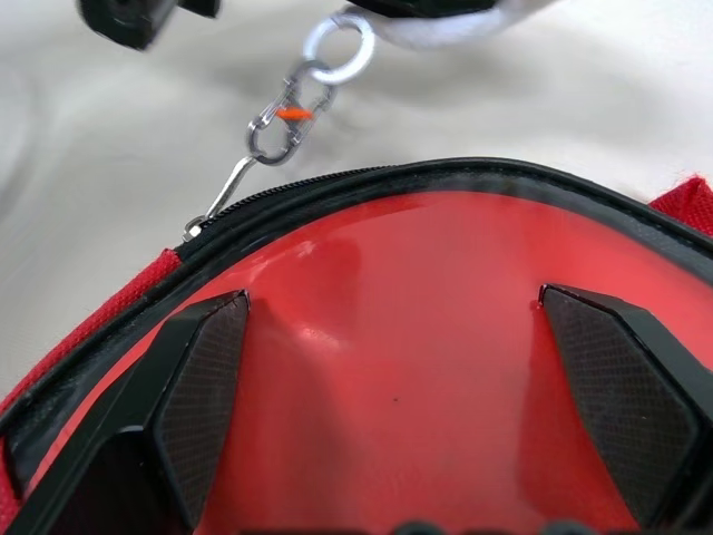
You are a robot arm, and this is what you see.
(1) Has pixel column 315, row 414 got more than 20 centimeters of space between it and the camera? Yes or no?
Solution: no
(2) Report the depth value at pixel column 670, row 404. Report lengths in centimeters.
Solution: Roughly 6.2 centimeters.
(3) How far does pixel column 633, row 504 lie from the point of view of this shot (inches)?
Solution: 2.7 inches or so.
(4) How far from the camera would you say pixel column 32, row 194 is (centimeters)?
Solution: Close to 16.3 centimeters.
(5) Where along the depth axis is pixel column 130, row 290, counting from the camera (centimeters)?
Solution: That's 10.3 centimeters.
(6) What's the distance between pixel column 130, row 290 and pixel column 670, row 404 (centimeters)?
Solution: Just about 10.7 centimeters.
